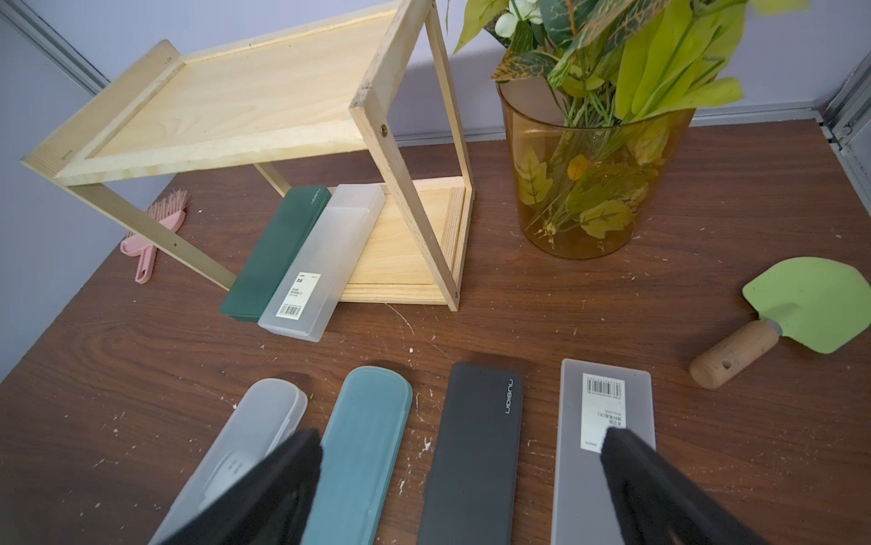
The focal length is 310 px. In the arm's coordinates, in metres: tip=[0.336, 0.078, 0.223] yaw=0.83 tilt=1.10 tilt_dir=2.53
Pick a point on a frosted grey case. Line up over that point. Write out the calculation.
Frosted grey case: pixel (585, 517)
Going straight down, the gripper lands at: (504, 485)
Error right in the picture ≈ 0.056 m
Error up in the picture ≈ -0.018 m
Picture right, in the arm's axes = (cos(yaw), sin(yaw)) = (cos(0.83), sin(0.83)) = (0.675, 0.738)
Picture up, in the arm's axes = (-sin(yaw), cos(yaw)) = (-0.738, 0.675)
Move = error right × picture right + error up × picture up = 0.056 × (0.675, 0.738) + (-0.018) × (-0.738, 0.675) = (0.051, 0.029) m
Target = tip + move = (0.336, 0.078) + (0.051, 0.029) = (0.387, 0.107) m
Distance to move = √(0.051² + 0.029²) = 0.059 m
Lined up before moving (within 0.02 m)? 0.059 ≥ 0.02, so no
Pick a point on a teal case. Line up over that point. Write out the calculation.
Teal case: pixel (361, 441)
Going straight down, the gripper lands at: (504, 485)
Error right in the picture ≈ -0.133 m
Error up in the picture ≈ 0.034 m
Picture right, in the arm's axes = (cos(yaw), sin(yaw)) = (cos(0.83), sin(0.83)) = (0.675, 0.738)
Picture up, in the arm's axes = (-sin(yaw), cos(yaw)) = (-0.738, 0.675)
Move = error right × picture right + error up × picture up = -0.133 × (0.675, 0.738) + 0.034 × (-0.738, 0.675) = (-0.115, -0.075) m
Target = tip + move = (0.336, 0.078) + (-0.115, -0.075) = (0.221, 0.003) m
Distance to move = √((-0.115)² + (-0.075)²) = 0.137 m
Lined up before moving (within 0.02 m)? 0.137 ≥ 0.02, so no
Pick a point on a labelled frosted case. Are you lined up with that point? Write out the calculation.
Labelled frosted case: pixel (300, 307)
Going straight down, the gripper lands at: (504, 485)
Error right in the picture ≈ -0.216 m
Error up in the picture ≈ 0.163 m
Picture right, in the arm's axes = (cos(yaw), sin(yaw)) = (cos(0.83), sin(0.83)) = (0.675, 0.738)
Picture up, in the arm's axes = (-sin(yaw), cos(yaw)) = (-0.738, 0.675)
Move = error right × picture right + error up × picture up = -0.216 × (0.675, 0.738) + 0.163 × (-0.738, 0.675) = (-0.266, -0.049) m
Target = tip + move = (0.336, 0.078) + (-0.266, -0.049) = (0.070, 0.029) m
Distance to move = √((-0.266)² + (-0.049)²) = 0.270 m
Lined up (within 0.02 m)? 0.270 ≥ 0.02, so no
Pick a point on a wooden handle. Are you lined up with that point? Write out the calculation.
Wooden handle: pixel (751, 341)
Going straight down, the gripper lands at: (504, 485)
Error right in the picture ≈ 0.210 m
Error up in the picture ≈ 0.092 m
Picture right, in the arm's axes = (cos(yaw), sin(yaw)) = (cos(0.83), sin(0.83)) = (0.675, 0.738)
Picture up, in the arm's axes = (-sin(yaw), cos(yaw)) = (-0.738, 0.675)
Move = error right × picture right + error up × picture up = 0.210 × (0.675, 0.738) + 0.092 × (-0.738, 0.675) = (0.074, 0.217) m
Target = tip + move = (0.336, 0.078) + (0.074, 0.217) = (0.410, 0.295) m
Distance to move = √(0.074² + 0.217²) = 0.229 m
Lined up (within 0.02 m)? 0.229 ≥ 0.02, so no
